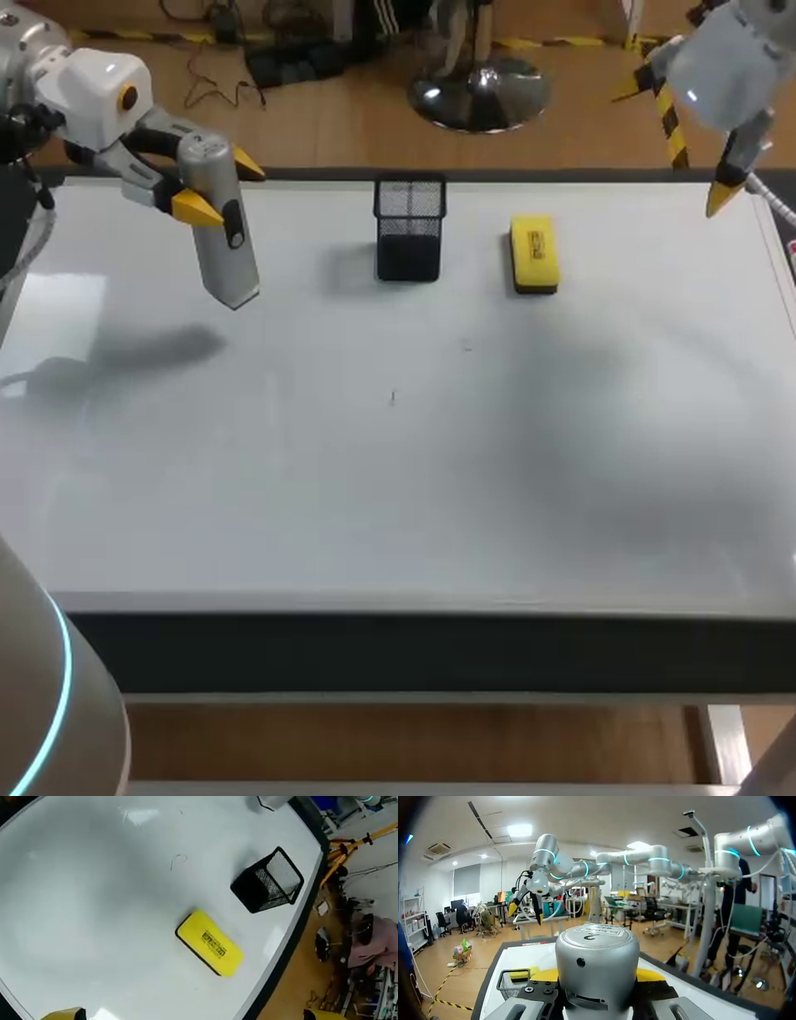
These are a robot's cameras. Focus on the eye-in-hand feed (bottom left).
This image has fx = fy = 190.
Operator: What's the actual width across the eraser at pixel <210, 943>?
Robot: roughly 0.054 metres
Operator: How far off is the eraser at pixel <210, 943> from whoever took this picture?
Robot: roughly 0.283 metres
